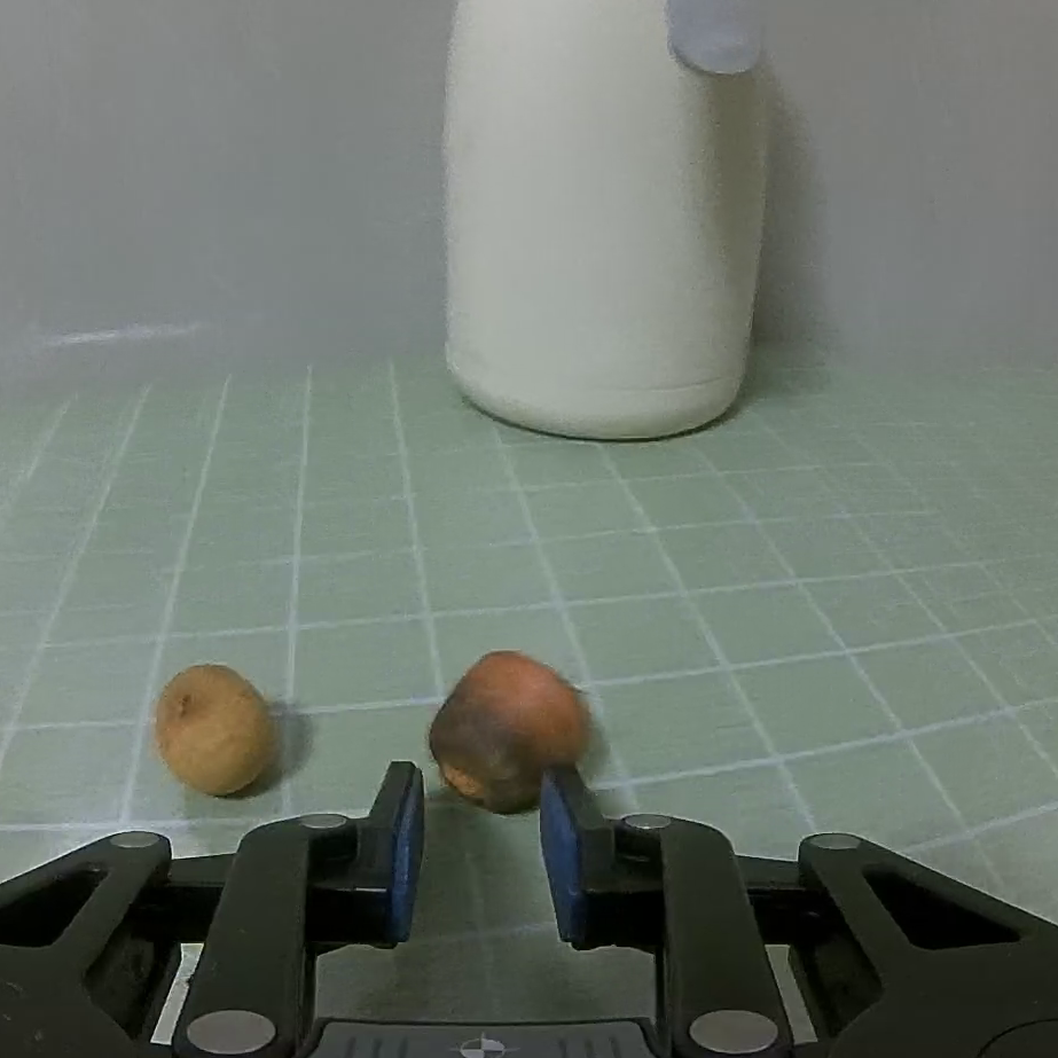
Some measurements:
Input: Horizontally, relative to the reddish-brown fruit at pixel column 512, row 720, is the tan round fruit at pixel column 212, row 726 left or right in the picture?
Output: left
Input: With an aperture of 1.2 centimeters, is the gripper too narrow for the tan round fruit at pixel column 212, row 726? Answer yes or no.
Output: yes
